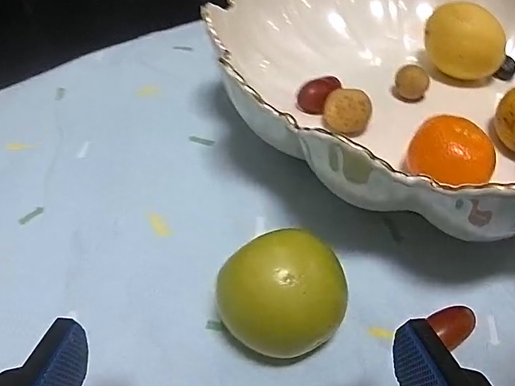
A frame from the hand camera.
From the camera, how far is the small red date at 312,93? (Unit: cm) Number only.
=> 25.4
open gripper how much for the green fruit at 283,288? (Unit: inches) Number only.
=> 1.8
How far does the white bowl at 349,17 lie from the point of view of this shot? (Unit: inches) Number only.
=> 12.5
